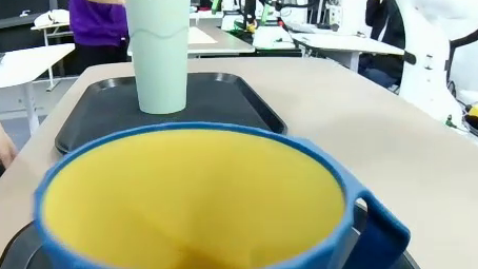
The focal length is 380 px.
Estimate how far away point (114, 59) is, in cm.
162.5
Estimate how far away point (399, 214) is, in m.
0.281
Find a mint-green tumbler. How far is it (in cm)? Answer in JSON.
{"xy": [157, 16], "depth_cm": 43.7}
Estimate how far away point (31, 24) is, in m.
4.129
